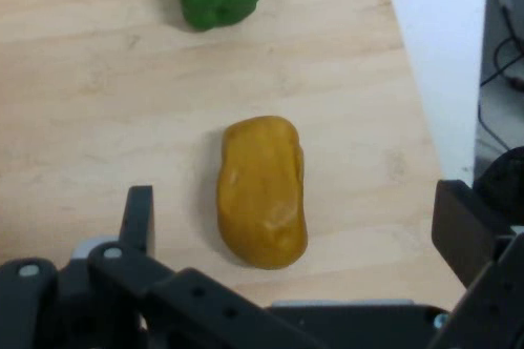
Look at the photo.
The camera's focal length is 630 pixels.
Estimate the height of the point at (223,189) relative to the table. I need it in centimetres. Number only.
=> 4.2
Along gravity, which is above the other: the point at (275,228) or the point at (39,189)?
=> point at (275,228)
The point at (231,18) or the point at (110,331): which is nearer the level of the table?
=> point at (231,18)
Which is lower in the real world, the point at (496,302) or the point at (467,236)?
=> point at (467,236)
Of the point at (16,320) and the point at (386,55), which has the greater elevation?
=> point at (16,320)
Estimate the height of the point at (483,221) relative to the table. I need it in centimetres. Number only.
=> 25.3
